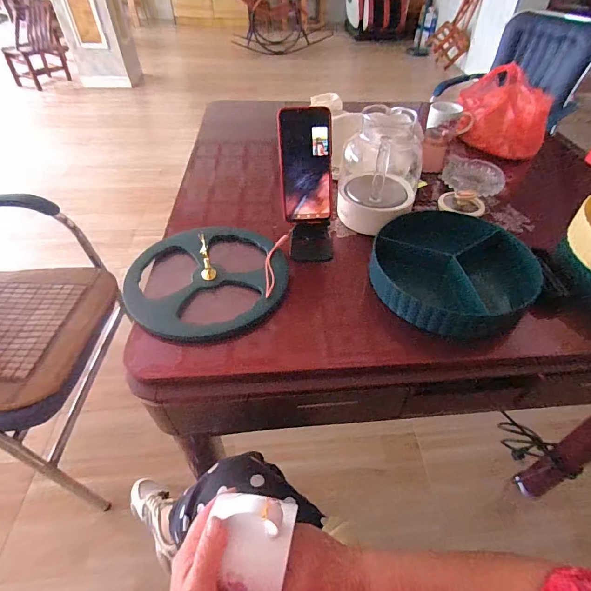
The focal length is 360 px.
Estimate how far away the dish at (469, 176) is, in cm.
80.8
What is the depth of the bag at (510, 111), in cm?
94.2
